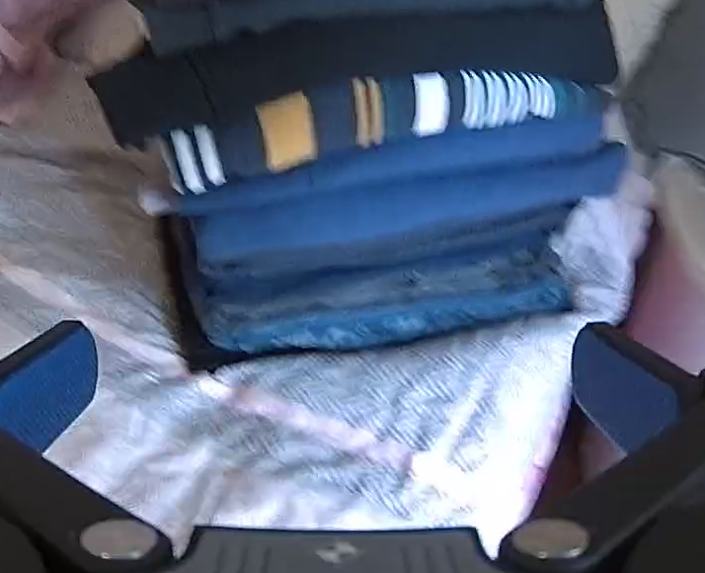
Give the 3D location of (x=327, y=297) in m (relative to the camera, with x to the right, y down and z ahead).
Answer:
(-0.020, 0.009, 0.575)

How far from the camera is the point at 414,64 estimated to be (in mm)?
448

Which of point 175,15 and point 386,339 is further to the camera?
point 386,339

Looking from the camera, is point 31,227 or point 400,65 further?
point 31,227

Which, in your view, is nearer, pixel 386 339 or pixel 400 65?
pixel 400 65

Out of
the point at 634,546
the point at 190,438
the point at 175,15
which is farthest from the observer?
the point at 190,438

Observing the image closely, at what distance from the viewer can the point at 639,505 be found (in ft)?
0.230

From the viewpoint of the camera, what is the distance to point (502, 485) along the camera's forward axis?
0.577 meters

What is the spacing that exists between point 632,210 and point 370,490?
46.4 cm

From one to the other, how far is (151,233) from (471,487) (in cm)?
39.8

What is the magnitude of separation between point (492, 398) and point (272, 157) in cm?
28.5

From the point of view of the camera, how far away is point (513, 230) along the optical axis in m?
0.583

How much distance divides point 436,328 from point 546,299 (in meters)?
0.104

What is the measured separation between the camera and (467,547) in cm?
6.5

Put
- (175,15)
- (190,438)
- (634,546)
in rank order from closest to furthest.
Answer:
(634,546)
(175,15)
(190,438)

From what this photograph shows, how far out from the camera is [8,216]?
2.400 ft

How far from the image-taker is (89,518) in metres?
0.068

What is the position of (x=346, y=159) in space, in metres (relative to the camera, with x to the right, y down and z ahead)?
(-0.004, -0.085, 0.488)

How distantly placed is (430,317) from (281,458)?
0.170 m

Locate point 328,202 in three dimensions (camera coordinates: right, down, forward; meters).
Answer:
(-0.017, -0.059, 0.515)

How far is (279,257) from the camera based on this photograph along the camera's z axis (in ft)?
1.745

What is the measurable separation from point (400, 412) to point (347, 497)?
0.289 ft

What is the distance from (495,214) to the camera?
55.6 cm
